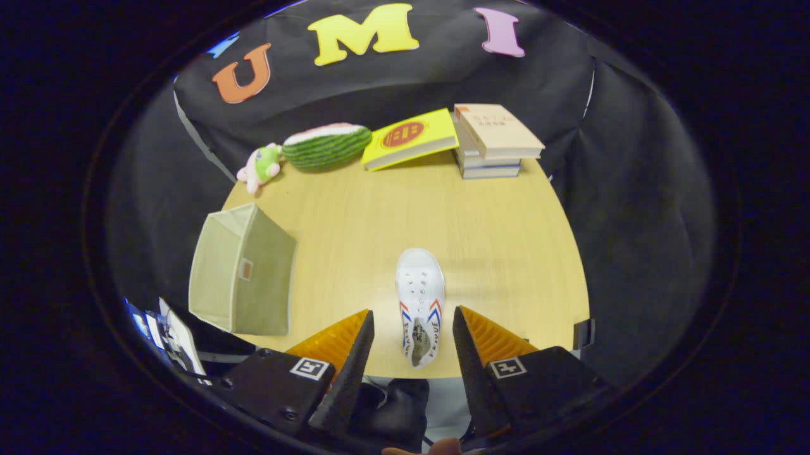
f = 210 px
Question: Am I right that the white canvas shoe is wider than 30 mm?
A. No
B. Yes
Answer: B

Question: Could you check which is nearer to the camera, the white canvas shoe or the yellow book at (417, 136)?
A. the yellow book
B. the white canvas shoe
Answer: B

